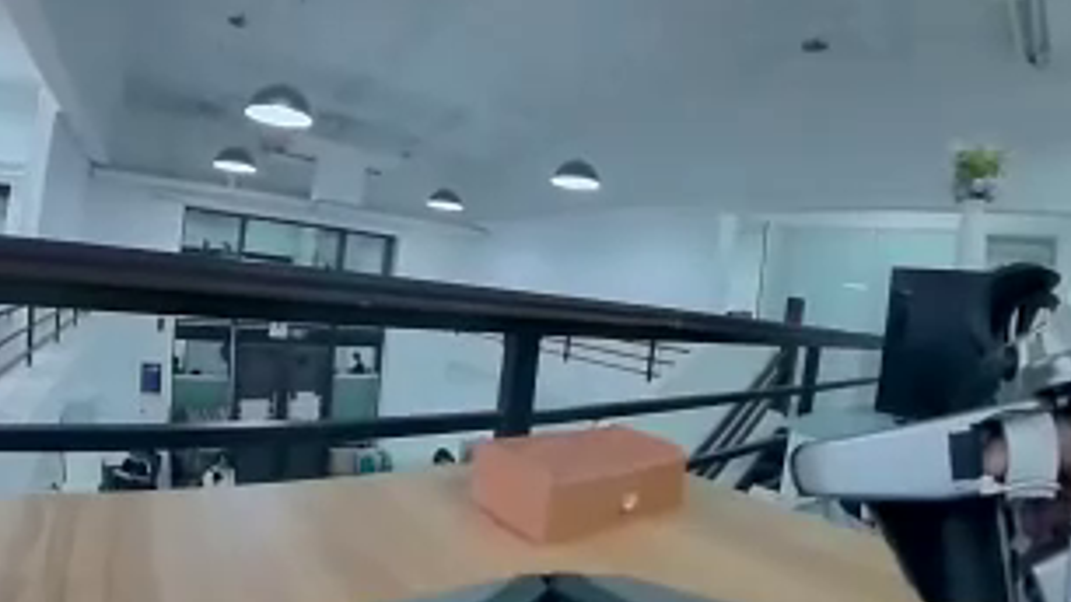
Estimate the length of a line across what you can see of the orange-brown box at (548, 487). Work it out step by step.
Physical span ≈ 28.0 cm
Edge pixels: (470, 496), (686, 474)
Span in pixels = √((686 − 470)² + (496 − 474)²) = 217 px
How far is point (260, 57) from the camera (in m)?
4.753
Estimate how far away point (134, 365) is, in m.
5.865
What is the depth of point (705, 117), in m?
5.253
